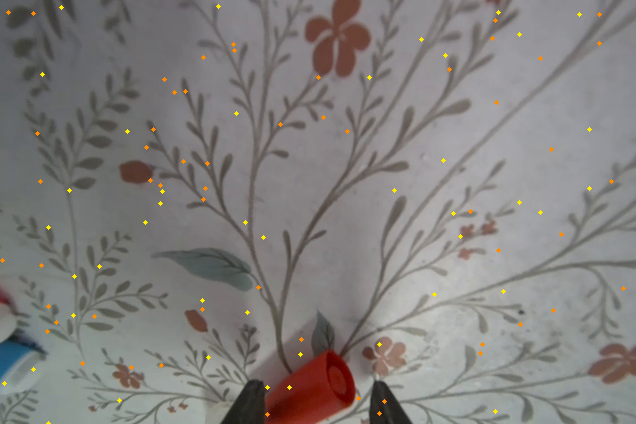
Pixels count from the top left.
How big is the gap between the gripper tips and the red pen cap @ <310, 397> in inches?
0.2 inches
